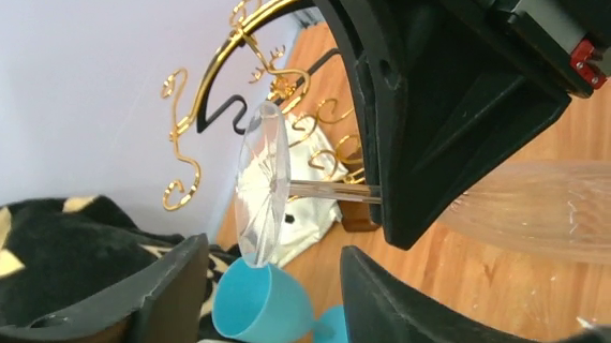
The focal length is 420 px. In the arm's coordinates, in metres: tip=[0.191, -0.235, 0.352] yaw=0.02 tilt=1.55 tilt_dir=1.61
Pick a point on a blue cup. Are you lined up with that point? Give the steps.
Blue cup: at (273, 321)
Going straight down, the gripper lands at: (272, 248)
Offset right in the image ≈ -0.178 m
Offset up in the image ≈ 0.077 m (measured in the arm's xy plane; from this camera angle, the point appears below the landing spot)
Image right, in the arm's axes = (cos(yaw), sin(yaw)) = (cos(0.02), sin(0.02)) = (1.000, 0.020)
Image up, in the arm's axes = (-sin(yaw), cos(yaw)) = (-0.020, 1.000)
Move = offset right × image right + offset up × image up = -0.178 × (1.000, 0.020) + 0.077 × (-0.020, 1.000) = (-0.180, 0.073) m
Goal = tip + move = (0.191, -0.235) + (-0.180, 0.073) = (0.011, -0.162) m
Distance to move = √((-0.180)² + 0.073²) = 0.194 m
Lined up (within 0.02 m)? 0.194 ≥ 0.02, so no
